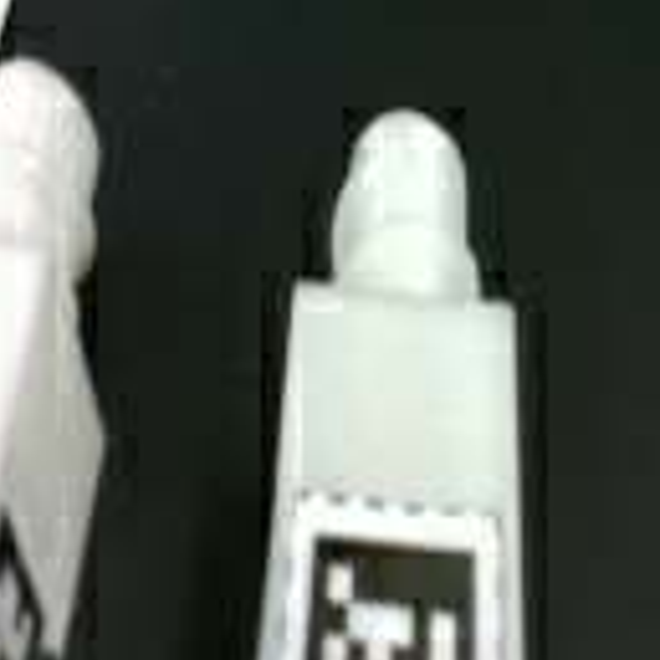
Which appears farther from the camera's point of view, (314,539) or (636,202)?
(636,202)

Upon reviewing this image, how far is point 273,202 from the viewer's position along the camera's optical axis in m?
0.158

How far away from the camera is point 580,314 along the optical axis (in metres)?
0.147

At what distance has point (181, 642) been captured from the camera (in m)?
0.127

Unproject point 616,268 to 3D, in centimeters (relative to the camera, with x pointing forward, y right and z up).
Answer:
(15.0, 5.4, 0.6)

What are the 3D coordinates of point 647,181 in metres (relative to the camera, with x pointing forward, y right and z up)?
(0.157, 0.062, 0.016)

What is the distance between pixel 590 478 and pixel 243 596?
0.059m

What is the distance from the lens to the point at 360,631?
0.094 meters

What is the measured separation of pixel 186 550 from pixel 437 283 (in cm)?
4.9

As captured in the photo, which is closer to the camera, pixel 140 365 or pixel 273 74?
pixel 140 365

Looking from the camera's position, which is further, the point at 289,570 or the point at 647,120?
the point at 647,120

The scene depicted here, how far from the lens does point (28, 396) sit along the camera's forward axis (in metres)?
0.112

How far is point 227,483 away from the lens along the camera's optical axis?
0.449 ft

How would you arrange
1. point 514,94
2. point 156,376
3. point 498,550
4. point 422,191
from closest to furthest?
point 498,550, point 422,191, point 156,376, point 514,94

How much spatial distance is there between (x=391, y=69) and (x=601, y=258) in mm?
48

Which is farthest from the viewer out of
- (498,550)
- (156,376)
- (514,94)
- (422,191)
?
(514,94)

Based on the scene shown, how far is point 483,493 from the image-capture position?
0.324 ft

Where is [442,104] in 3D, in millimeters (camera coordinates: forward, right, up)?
(166, 23, 26)

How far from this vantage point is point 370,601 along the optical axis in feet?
0.311

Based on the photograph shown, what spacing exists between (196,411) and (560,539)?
6.3 centimetres

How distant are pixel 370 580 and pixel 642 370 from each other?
0.229ft

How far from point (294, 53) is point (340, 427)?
0.080m

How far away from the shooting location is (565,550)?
131mm
